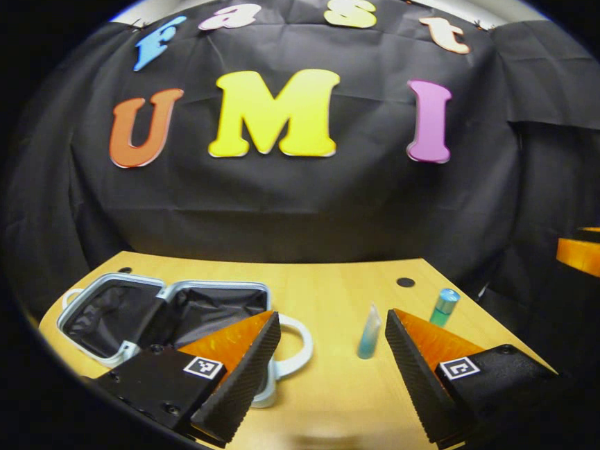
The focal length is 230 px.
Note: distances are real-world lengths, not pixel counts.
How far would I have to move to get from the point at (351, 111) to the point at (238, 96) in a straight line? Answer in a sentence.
Going straight from the point at (351, 111) to the point at (238, 96) covers 325 mm.
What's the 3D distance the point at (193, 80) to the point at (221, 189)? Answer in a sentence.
A string stretched from the point at (193, 80) to the point at (221, 189) would measure 425 mm.
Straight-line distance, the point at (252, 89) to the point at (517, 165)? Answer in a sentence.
A straight line from the point at (252, 89) to the point at (517, 165) would be 931 mm long.
